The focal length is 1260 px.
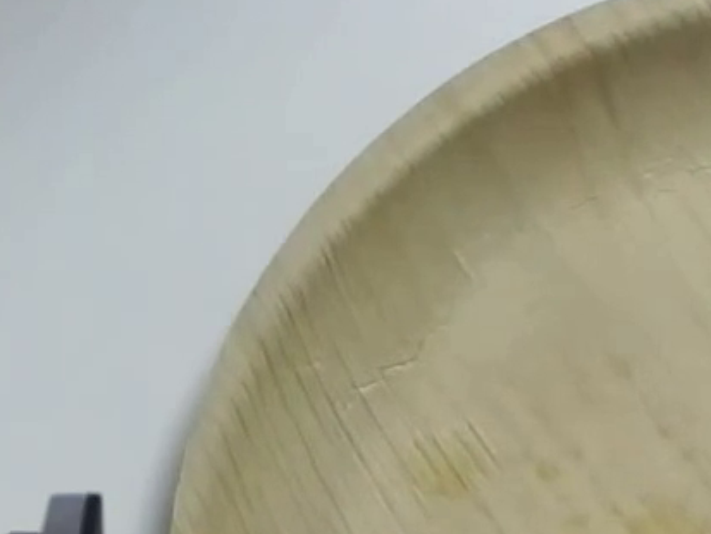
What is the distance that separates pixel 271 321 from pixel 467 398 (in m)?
0.045

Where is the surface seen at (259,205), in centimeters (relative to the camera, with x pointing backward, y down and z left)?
(-29.1, -1.4, 2.3)

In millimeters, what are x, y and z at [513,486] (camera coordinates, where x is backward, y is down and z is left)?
(-266, 46, -33)

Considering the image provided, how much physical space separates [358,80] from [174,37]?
45 millimetres

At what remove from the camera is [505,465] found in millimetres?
267

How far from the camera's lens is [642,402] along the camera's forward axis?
0.267m

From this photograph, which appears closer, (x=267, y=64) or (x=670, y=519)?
(x=670, y=519)

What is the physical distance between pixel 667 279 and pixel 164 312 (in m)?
0.110

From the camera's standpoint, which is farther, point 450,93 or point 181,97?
point 181,97

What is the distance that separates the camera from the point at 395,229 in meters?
0.263

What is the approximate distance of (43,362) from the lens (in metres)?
0.291

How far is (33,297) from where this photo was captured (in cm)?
29.4

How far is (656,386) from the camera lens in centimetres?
26.7

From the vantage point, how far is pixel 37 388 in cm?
29.0

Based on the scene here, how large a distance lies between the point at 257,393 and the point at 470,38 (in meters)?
0.094

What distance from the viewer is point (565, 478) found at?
26.6 cm
